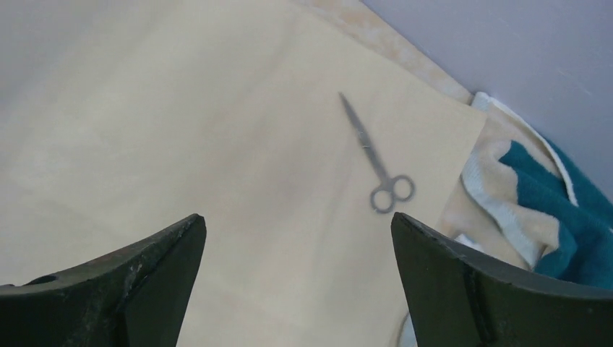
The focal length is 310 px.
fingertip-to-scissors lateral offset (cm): 9.0 right
